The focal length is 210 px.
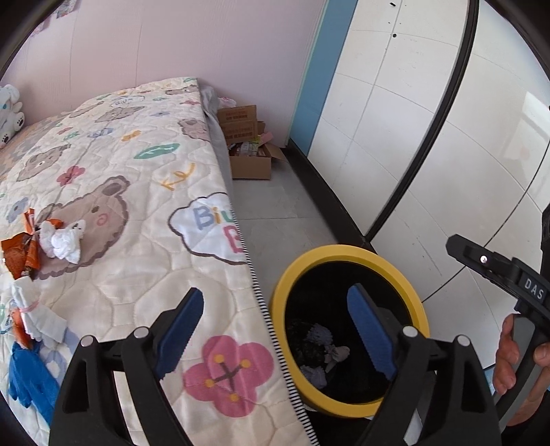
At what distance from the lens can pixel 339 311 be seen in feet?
1.384

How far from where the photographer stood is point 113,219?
241mm

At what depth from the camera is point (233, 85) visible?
1201 millimetres

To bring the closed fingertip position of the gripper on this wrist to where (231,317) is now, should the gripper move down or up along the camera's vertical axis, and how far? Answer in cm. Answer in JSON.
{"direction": "down", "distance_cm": 5.2}

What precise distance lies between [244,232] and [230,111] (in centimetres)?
76.2

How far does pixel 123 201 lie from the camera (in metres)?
0.269

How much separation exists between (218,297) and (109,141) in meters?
0.557

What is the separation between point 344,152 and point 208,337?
3.490 ft

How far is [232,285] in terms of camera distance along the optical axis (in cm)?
22.9

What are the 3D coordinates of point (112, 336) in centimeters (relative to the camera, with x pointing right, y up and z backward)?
(-16.0, -10.2, -14.3)

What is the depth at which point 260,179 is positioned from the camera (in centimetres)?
141.8

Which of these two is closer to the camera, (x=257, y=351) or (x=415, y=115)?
(x=257, y=351)

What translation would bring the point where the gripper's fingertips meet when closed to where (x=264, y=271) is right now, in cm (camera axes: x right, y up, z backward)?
(-4.6, -13.7, -80.0)

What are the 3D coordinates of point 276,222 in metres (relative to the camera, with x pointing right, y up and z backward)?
(0.006, 0.062, -1.168)

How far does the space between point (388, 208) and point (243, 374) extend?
82.3 centimetres

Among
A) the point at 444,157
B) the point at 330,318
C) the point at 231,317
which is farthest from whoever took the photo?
the point at 444,157

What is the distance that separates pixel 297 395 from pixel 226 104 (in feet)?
4.524

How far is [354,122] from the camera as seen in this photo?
891mm

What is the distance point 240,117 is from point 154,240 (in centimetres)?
120.6

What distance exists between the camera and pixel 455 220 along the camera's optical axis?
0.496 meters

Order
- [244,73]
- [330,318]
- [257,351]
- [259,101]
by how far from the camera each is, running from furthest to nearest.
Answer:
[259,101], [244,73], [330,318], [257,351]

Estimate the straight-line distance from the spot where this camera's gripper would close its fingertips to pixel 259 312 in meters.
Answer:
0.100

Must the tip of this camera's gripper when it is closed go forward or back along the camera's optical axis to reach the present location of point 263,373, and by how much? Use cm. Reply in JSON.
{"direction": "forward", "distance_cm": 3.8}

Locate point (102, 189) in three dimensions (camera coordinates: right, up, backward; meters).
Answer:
(-0.308, 0.078, -0.277)

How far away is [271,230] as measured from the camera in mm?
1116

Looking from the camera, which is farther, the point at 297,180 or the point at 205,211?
the point at 297,180
